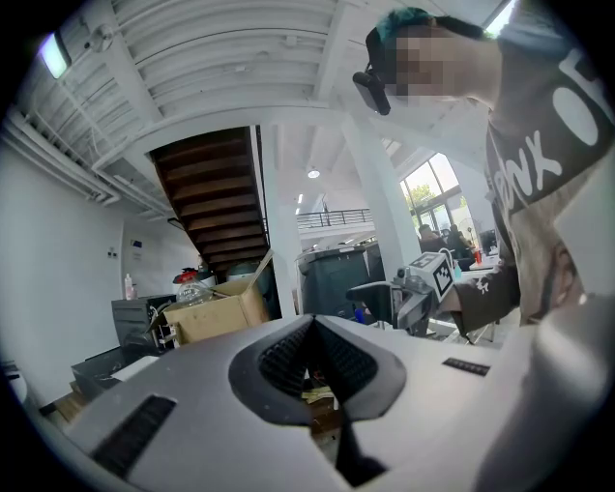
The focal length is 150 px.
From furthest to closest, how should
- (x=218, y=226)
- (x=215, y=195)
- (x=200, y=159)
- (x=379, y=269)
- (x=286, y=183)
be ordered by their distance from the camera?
(x=286, y=183)
(x=218, y=226)
(x=215, y=195)
(x=200, y=159)
(x=379, y=269)

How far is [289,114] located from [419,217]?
6.561 meters

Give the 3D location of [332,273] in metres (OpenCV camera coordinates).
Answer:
(0.186, 0.205, 1.082)

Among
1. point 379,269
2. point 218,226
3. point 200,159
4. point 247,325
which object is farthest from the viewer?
point 218,226

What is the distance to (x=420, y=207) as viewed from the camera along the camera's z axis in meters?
5.279

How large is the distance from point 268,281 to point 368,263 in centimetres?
119.8

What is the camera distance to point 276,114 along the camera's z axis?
1131mm

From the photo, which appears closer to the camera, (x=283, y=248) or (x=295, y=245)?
(x=283, y=248)

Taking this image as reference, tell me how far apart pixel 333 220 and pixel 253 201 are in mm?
5064

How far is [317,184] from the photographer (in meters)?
5.452

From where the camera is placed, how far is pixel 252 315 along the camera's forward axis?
0.718 meters

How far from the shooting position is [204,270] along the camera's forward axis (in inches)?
68.03

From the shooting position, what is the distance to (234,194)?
1.918m

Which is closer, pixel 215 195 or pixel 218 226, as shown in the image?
pixel 215 195

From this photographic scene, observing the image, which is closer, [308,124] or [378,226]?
[378,226]

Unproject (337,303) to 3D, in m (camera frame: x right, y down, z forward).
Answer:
(0.227, 0.435, 1.036)

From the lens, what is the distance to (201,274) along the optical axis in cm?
157.5

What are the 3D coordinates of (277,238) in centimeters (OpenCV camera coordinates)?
(-21.7, -5.5, 102.7)

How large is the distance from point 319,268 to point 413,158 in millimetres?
7053

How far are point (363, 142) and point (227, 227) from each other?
2.272 metres

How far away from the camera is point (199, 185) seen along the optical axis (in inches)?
65.65

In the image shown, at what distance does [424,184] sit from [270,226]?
23.781 feet

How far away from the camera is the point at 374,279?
1246 mm
